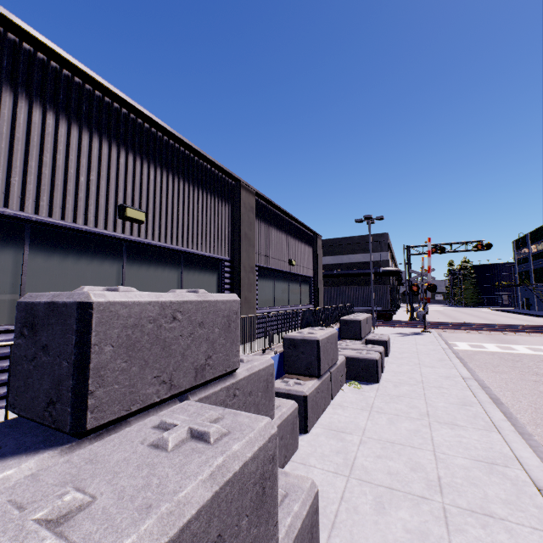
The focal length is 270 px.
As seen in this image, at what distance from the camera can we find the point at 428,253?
21875mm

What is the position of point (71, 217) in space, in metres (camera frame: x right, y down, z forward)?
(-3.15, -0.85, 4.28)

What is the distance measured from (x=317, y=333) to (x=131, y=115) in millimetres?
6418

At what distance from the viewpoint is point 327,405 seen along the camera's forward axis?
690 centimetres

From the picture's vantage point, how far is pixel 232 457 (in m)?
1.65

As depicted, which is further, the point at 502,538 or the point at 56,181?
the point at 56,181

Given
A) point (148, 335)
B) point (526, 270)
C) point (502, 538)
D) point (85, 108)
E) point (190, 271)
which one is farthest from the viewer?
point (526, 270)

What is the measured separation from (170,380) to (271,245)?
8.45 metres

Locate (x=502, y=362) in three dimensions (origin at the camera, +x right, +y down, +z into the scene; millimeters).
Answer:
(10684, 4215, 12547)

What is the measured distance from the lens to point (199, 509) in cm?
132

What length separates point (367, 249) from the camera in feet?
116

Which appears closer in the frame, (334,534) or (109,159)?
(334,534)

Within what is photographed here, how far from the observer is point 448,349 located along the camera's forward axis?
14164mm

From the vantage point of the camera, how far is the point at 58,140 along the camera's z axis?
13.7 ft

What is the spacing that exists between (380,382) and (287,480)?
709 centimetres

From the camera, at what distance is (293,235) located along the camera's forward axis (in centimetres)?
1288

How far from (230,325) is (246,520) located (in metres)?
1.90

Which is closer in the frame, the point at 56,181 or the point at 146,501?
the point at 146,501

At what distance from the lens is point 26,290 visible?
12.6ft

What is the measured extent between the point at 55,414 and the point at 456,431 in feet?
22.7

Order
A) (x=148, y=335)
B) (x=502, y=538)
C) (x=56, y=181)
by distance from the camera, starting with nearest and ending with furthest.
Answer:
1. (x=148, y=335)
2. (x=502, y=538)
3. (x=56, y=181)

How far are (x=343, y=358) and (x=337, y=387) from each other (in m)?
1.22

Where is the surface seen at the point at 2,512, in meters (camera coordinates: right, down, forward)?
(-1.13, 1.01, 1.14)
